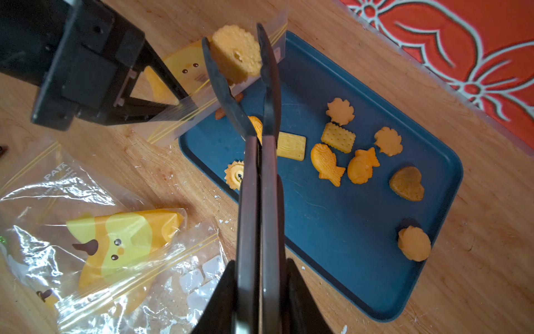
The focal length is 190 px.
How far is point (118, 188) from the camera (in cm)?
24.2
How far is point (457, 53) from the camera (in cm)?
32.6
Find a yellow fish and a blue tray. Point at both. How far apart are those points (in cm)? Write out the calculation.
Yellow fish: at (323, 157), depth ~ 27.3 cm
Blue tray: at (343, 223), depth ~ 27.2 cm
Gap across the image ~ 9.4 cm
Depth gap = 27.3 - 27.2 = 0.1 cm
Straight-line distance = sqrt(gap across the image**2 + depth gap**2) = sqrt(9.4**2 + 0.1**2) = 9.4 cm
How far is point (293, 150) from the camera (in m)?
0.282
